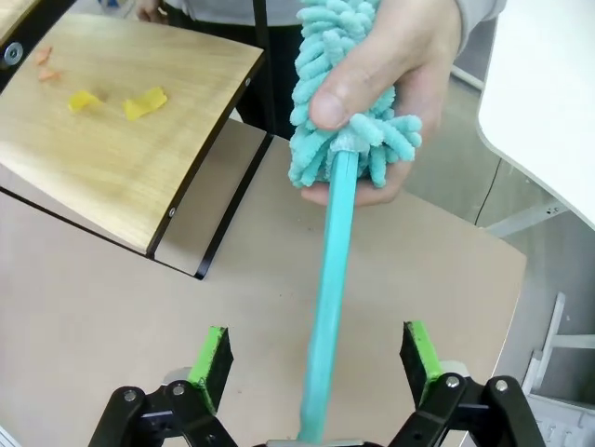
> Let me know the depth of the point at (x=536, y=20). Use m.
0.540 m
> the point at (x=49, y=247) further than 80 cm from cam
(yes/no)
no
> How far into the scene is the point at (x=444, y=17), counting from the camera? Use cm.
13.4 cm
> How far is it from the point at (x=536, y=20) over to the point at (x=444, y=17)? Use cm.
76.2 cm
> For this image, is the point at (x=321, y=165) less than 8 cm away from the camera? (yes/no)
no
